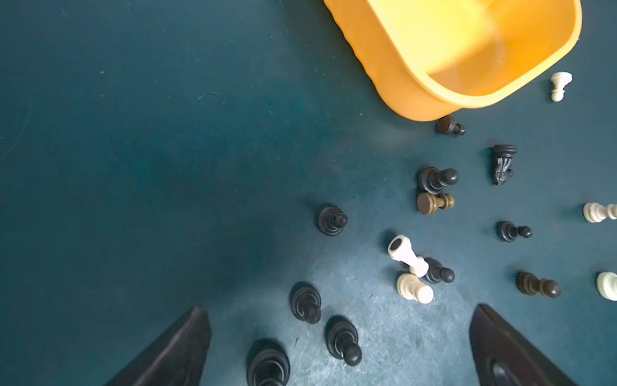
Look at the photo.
Operator: What's the camera's distance to the black pawn located at (x=342, y=339)?
Robot: 17.8 centimetres
Operator: What is the distance between the camera and pixel (x=216, y=137)?
Robot: 19.5 centimetres
Operator: is pixel (x=356, y=159) further away than 28 centimetres from cam
Yes or no?
Robot: no
Operator: What depth does the camera see pixel (x=414, y=382) at?
Robot: 19.3 centimetres
Operator: farther from camera: pixel (x=511, y=17) or pixel (x=227, y=381)?
Robot: pixel (x=511, y=17)
Operator: For the log: distance between the black pawn located at (x=342, y=339) and pixel (x=511, y=17)?
Robot: 27.1 centimetres
Operator: quick q: pixel (x=578, y=359) under 50 centimetres from the cam? Yes or no?
Robot: yes
Operator: How much distance separates the camera from pixel (x=443, y=28)?
Robot: 22.5 centimetres
